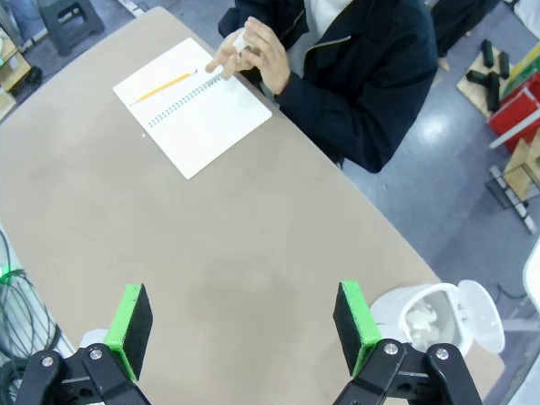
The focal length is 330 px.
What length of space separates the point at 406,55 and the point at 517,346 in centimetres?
190.1

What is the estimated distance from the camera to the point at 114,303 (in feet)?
1.702

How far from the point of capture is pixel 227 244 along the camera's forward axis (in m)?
0.564

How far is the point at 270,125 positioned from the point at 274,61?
13.1cm

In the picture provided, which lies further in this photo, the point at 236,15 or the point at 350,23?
the point at 236,15

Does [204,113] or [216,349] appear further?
[204,113]

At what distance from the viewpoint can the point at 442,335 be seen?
48.0 centimetres

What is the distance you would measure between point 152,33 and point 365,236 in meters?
0.654

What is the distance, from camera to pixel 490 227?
1.615 meters

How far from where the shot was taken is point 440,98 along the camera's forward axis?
1.816 meters

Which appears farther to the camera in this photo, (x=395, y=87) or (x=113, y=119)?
(x=113, y=119)

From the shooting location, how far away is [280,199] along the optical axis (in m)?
0.593

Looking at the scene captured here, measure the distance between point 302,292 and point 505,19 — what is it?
11.004ft

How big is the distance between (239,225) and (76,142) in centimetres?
38.3

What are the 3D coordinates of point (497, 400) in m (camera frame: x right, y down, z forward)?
(1.316, 1.131, 1.327)

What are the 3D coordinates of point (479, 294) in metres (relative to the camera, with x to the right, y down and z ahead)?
(0.278, 0.120, 0.366)

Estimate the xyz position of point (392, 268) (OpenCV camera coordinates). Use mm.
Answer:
(227, 122, 576)

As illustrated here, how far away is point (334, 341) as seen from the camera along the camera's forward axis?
1.747 feet

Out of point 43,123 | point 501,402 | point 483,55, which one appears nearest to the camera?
point 43,123

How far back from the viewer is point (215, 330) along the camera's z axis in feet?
1.715

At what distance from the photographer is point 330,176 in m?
0.615

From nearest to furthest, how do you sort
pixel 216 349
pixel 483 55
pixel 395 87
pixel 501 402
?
pixel 216 349 → pixel 395 87 → pixel 501 402 → pixel 483 55

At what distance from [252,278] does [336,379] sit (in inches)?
9.22
